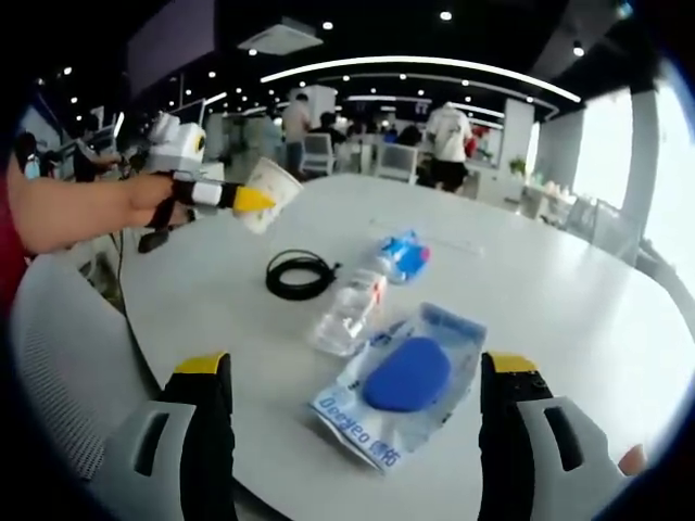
Prompt: Let me know the depth of the surface at (358, 218).
Response: 0.628 metres

Prompt: depth of the surface at (397, 75)
Response: 3.890 metres

Prompt: What's the camera depth reading for the surface at (380, 295)?
Response: 0.292 metres

Prompt: Work out how far the surface at (340, 337) is from the surface at (257, 132).
Response: 4.289 metres

Prompt: For this image, determine the depth of the surface at (340, 337).
Response: 0.250 metres

Prompt: Quick one: the surface at (234, 290) or the surface at (257, 132), which is farther out from the camera?
Response: the surface at (257, 132)

Prompt: Say the depth of the surface at (304, 104).
Response: 3.014 metres

Prompt: Tell me the distance between the surface at (380, 295) and the surface at (358, 218).
Response: 0.370 metres

